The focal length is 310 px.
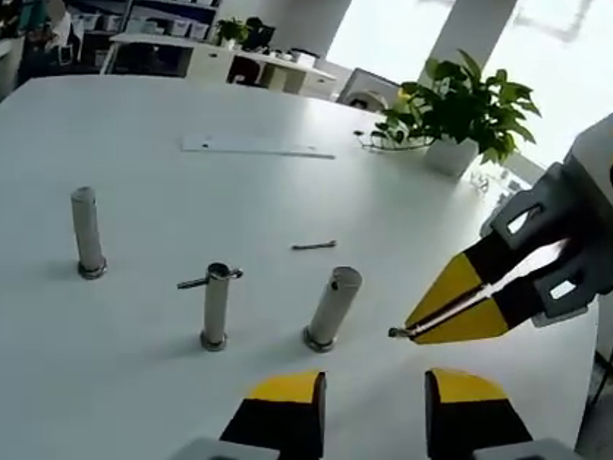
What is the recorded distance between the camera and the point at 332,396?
0.598 feet

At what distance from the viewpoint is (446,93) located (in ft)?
2.409

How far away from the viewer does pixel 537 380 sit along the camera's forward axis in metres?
0.226

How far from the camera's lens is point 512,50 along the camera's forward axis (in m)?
1.908

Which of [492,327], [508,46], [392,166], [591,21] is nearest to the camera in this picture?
[492,327]

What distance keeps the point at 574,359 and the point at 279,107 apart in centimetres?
87.6

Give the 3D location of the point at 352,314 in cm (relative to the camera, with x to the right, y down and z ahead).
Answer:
(3.8, 7.1, 25.4)

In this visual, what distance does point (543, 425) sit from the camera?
0.175 metres

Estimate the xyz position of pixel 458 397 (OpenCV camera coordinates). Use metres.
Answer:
(0.044, 0.052, 0.077)

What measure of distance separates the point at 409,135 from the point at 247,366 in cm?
72.1

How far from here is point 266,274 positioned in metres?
0.265

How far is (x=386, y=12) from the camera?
3.101 meters

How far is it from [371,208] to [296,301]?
0.240 m

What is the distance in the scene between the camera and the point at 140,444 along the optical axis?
11.9 cm

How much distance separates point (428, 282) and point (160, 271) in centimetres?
27.6

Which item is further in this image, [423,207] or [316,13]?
[316,13]

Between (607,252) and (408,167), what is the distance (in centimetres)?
64.6

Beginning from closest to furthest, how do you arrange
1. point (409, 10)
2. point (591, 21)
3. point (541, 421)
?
point (541, 421) < point (591, 21) < point (409, 10)

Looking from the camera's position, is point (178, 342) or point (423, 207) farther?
point (423, 207)

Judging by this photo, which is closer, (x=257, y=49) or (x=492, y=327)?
(x=492, y=327)

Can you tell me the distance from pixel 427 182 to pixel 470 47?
2.456 meters

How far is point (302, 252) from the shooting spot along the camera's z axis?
0.309 m

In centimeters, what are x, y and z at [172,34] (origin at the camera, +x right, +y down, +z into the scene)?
(-224.3, -296.2, 379.2)
